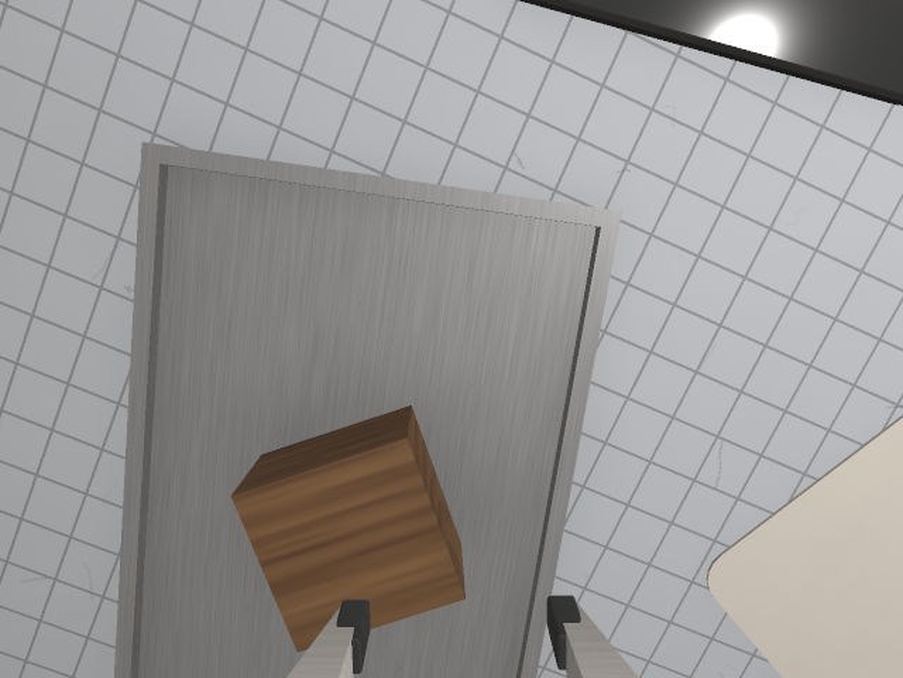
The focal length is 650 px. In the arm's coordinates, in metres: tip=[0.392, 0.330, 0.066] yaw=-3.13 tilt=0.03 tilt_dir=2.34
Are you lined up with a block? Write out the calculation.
Block: at (353, 526)
Spot straight below the gripper: (449, 454)
Offset right in the image ≈ -0.032 m
Offset up in the image ≈ -0.010 m
Image right, in the arm's axes = (cos(yaw), sin(yaw)) = (cos(-3.13), sin(-3.13)) = (-1.000, -0.012)
Image up, in the arm's axes = (-sin(yaw), cos(yaw)) = (0.012, -1.000)
Move = offset right × image right + offset up × image up = -0.032 × (-1.000, -0.012) + (-0.010) × (0.012, -1.000) = (0.032, 0.010) m
Goal = tip + move = (0.392, 0.330) + (0.032, 0.010) = (0.424, 0.340) m
Distance to move = √(0.032² + 0.010²) = 0.034 m
Lined up (within 0.02 m)? 0.034 ≥ 0.02, so no
